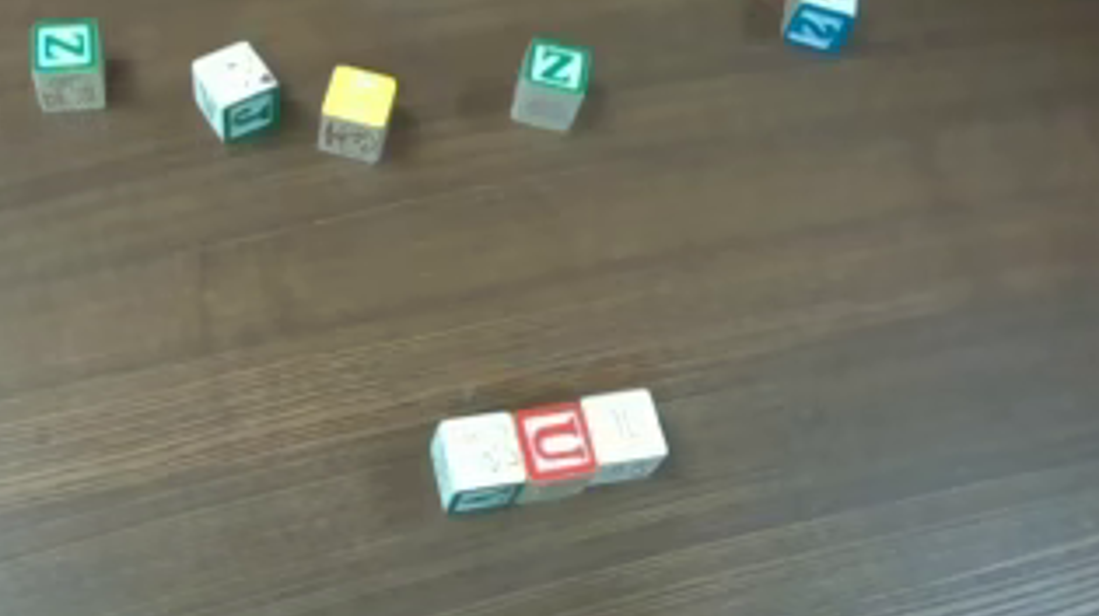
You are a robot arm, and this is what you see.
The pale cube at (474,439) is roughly thirty-four millimetres across.
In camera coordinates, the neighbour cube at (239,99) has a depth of five hundred twenty-two millimetres.
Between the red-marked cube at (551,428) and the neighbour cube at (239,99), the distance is two hundred seven millimetres.
